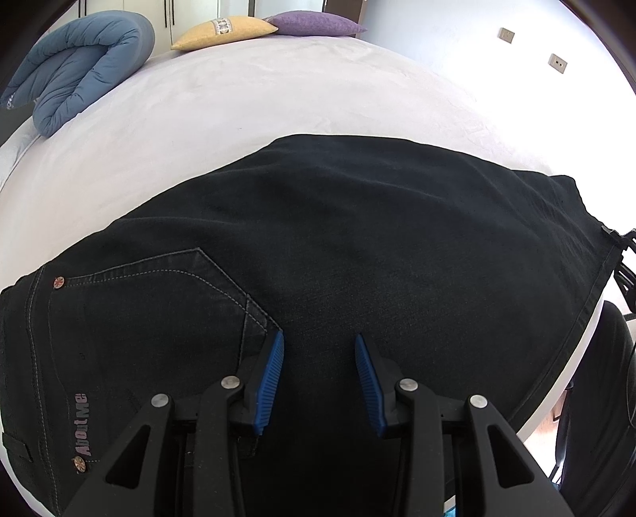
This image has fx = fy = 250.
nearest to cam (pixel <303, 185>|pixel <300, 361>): Pixel <300, 361>.
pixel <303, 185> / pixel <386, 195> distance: 5.7 cm.
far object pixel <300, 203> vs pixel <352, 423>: Pixel <300, 203>.
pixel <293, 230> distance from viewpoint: 14.7 cm.
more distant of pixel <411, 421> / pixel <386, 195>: Pixel <386, 195>.
